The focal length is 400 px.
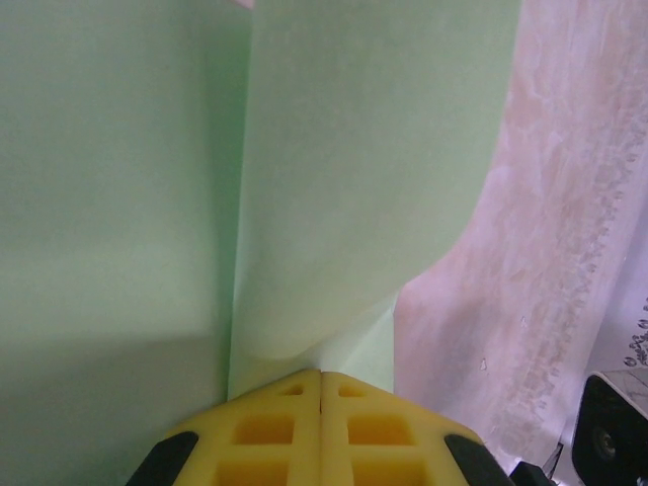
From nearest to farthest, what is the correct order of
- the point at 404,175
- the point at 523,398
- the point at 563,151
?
the point at 404,175 < the point at 563,151 < the point at 523,398

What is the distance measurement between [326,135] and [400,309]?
6.4 cm

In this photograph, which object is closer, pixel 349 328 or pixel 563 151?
pixel 349 328

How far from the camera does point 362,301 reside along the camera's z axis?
0.09 metres

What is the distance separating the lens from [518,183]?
0.16 m

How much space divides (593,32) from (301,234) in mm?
188

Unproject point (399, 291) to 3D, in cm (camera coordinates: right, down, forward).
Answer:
(2.2, 1.2, 10.9)

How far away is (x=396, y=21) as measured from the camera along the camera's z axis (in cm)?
7.0

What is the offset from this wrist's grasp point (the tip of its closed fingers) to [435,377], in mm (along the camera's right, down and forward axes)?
(44, 15, 57)

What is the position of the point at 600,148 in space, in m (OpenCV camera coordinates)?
(0.179, -0.062, 0.249)

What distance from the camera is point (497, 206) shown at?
0.488 feet

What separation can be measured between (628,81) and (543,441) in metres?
0.39

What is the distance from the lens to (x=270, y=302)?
74 millimetres

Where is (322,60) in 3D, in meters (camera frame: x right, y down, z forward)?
(0.001, -0.030, 0.064)

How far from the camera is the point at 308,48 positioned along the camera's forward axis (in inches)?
2.43

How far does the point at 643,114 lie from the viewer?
331 mm

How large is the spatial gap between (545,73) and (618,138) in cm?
18.7

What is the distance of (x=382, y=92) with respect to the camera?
74 mm

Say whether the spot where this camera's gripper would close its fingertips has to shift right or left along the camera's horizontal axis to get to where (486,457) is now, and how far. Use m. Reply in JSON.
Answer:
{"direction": "right", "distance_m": 0.024}

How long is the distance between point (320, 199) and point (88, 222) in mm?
38

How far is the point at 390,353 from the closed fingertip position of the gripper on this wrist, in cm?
3.1

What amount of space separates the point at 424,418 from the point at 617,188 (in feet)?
1.22

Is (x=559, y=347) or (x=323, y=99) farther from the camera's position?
(x=559, y=347)

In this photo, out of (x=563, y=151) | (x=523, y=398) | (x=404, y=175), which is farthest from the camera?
(x=523, y=398)

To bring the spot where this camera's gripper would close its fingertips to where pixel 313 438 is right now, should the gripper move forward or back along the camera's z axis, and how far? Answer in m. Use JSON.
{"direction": "back", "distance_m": 0.031}

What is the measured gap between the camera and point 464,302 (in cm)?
15.1

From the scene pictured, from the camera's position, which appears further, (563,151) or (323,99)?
(563,151)
